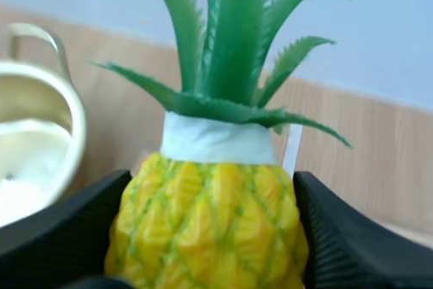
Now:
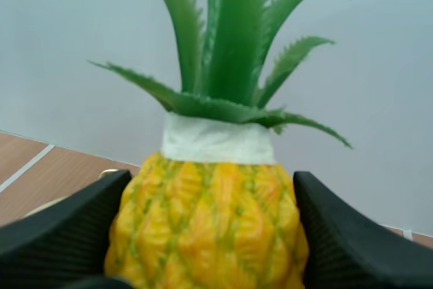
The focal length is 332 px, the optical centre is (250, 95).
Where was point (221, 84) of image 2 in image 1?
moved
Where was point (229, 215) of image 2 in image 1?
moved
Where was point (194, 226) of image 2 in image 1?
moved
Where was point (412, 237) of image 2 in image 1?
out of view
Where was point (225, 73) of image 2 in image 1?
moved
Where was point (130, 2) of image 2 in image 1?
out of view
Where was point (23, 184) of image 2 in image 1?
out of view
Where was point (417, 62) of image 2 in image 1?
out of view
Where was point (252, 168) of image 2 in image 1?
moved
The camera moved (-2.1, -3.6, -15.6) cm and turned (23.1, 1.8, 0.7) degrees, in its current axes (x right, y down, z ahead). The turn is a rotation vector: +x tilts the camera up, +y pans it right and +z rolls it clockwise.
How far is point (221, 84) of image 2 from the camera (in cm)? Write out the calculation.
Same point in image 1: it moved, so can't triangulate
Depth by eye ≈ 9.7 cm
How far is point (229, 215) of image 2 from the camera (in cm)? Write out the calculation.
Same point in image 1: it moved, so can't triangulate
Depth by eye ≈ 8.3 cm
